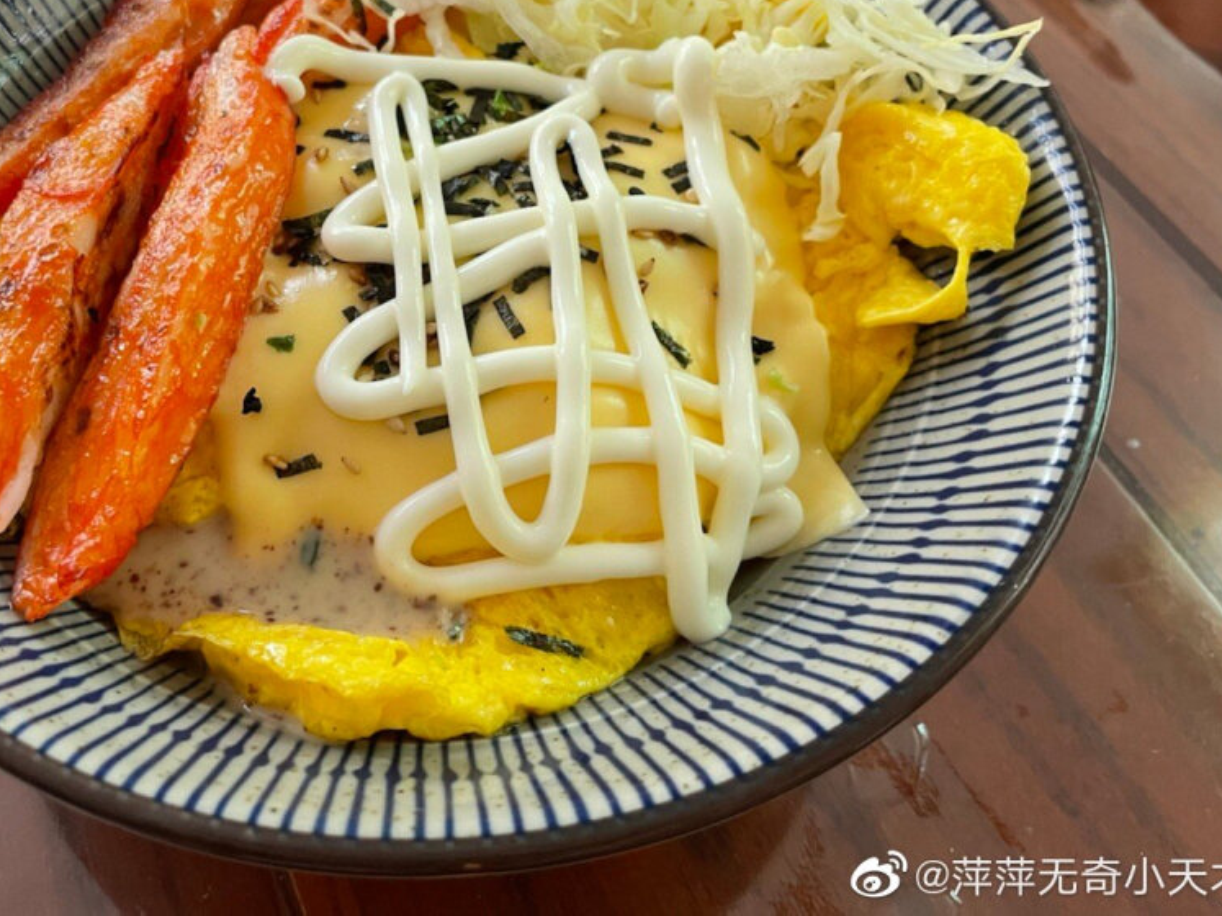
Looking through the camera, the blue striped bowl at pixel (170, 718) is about 20.8 centimeters away.
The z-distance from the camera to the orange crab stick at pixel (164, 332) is 22.8 centimeters.
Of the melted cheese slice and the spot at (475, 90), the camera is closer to the melted cheese slice.
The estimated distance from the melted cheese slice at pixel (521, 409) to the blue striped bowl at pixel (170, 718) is 6.4 centimeters.
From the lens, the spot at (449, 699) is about 21.2 centimeters away.
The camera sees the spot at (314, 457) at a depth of 22.8 centimeters.
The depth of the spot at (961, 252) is 24.8 centimeters.
